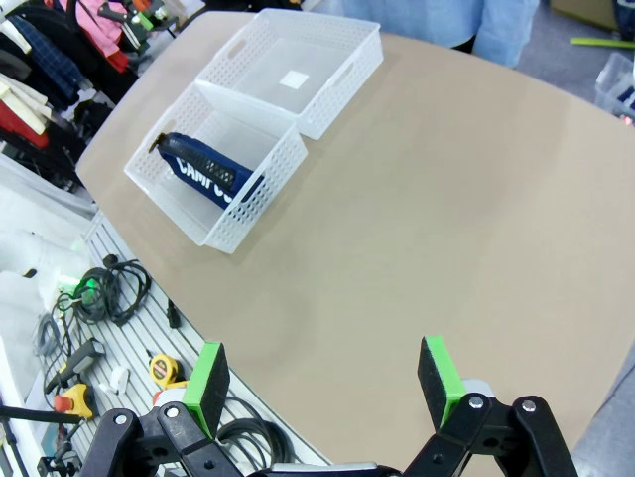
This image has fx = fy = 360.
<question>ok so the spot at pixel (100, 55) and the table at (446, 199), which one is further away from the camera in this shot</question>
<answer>the spot at pixel (100, 55)</answer>
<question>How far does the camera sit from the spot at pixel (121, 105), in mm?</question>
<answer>853 mm</answer>
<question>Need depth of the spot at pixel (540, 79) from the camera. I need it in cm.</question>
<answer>140.5 cm</answer>
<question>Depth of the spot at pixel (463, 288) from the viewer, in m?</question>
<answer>0.390 m</answer>
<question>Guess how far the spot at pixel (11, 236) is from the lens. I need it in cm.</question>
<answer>64.3 cm</answer>
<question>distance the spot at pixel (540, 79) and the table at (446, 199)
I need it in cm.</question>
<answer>154.4 cm</answer>
